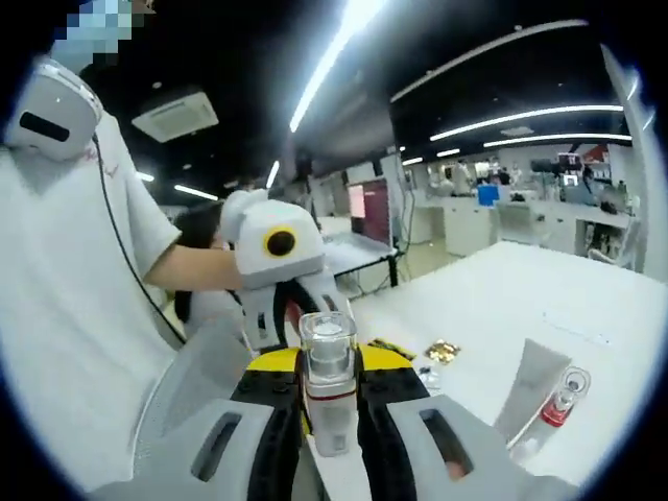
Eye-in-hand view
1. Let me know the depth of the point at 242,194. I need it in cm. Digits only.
18.6
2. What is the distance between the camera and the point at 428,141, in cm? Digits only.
429.1
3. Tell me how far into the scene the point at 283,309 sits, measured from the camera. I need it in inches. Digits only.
7.6
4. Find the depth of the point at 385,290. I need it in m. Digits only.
0.745
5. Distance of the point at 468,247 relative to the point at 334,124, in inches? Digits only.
97.6
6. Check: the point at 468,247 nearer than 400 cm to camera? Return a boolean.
True
